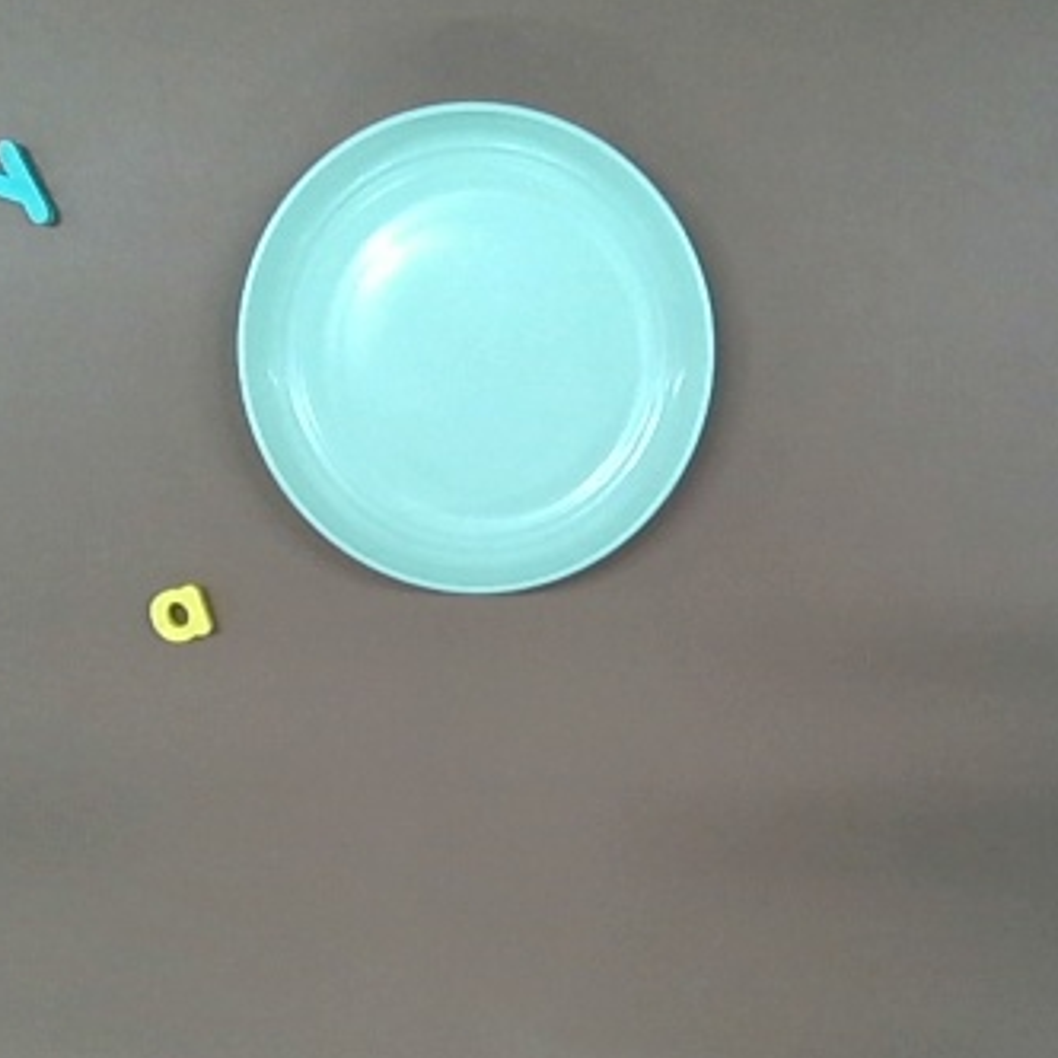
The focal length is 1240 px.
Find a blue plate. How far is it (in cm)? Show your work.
Position in the image: (473, 336)
Endpoints: (476, 103), (476, 591)
Size in pixels = 591 − 103 = 488 px
Actual size ≈ 19.9 cm
Depth = focal length × actual size ÷ size in pixels = 1240 × 19.9 ÷ 488 = 50.6 cm
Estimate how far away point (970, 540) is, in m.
0.553
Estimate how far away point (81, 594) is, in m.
0.569
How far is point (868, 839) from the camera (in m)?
0.590
